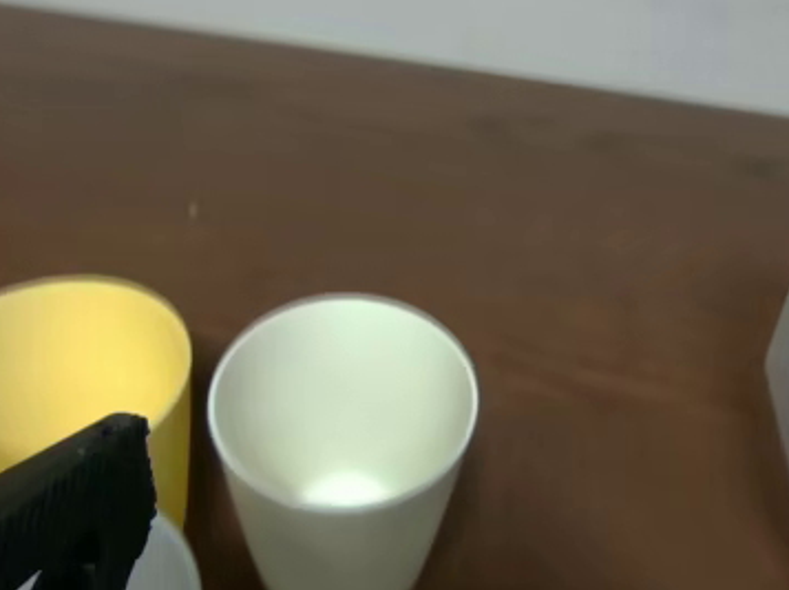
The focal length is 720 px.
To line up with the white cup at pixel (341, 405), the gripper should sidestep left.
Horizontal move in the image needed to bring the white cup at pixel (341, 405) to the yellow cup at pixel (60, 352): left.
